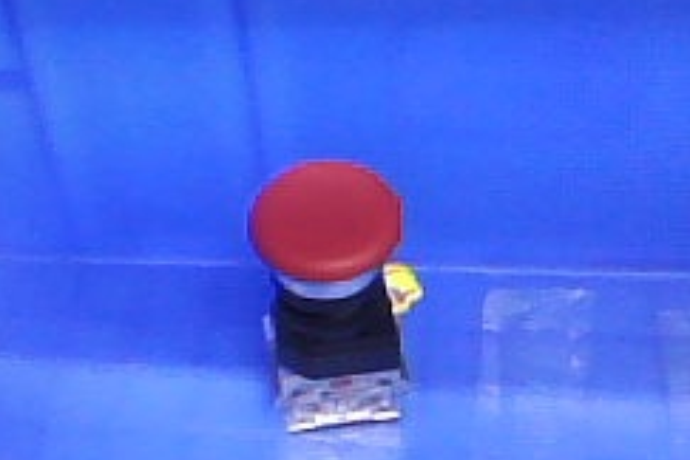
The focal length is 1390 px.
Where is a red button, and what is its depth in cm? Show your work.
Location: (325, 220)
Endpoints: (251, 222), (401, 222)
Apparent size = 401 - 251 = 150 px
True size ≈ 3.7 cm
Depth = focal length * true size / apparent size = 1390 * 3.7 / 150 = 34.3 cm
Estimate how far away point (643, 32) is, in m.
0.344
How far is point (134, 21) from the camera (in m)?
0.367
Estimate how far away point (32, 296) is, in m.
0.433
